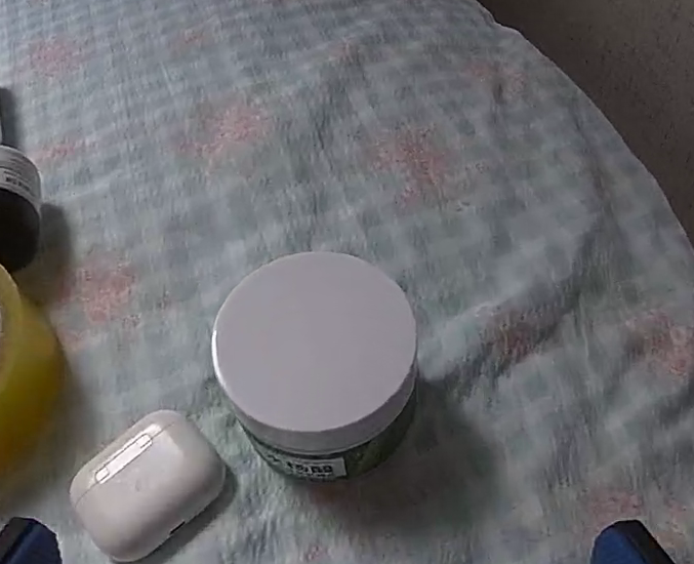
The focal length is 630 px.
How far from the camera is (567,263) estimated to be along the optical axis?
0.902 ft

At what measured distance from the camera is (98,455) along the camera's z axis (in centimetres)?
21.9

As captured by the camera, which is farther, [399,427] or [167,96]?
[167,96]

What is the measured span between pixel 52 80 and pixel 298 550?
1.035 feet

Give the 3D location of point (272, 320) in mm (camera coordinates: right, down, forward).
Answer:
(-25, 13, 206)

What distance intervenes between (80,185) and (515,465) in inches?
9.78

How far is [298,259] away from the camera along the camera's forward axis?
218 mm

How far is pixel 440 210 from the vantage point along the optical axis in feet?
0.951

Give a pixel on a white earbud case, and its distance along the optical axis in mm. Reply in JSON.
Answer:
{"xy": [148, 483], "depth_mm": 209}

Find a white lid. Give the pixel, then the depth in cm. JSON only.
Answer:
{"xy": [317, 363], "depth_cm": 19.7}

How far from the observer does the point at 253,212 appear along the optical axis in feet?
0.950

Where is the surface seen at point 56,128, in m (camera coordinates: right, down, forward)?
(-0.165, -0.092, 0.329)

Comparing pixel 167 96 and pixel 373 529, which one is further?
pixel 167 96

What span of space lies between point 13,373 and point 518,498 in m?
0.198

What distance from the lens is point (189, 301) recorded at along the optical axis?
268mm

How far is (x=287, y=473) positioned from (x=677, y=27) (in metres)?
0.412

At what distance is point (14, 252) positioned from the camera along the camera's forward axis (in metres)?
0.268

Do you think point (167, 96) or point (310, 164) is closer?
point (310, 164)

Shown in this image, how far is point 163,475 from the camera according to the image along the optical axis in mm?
210
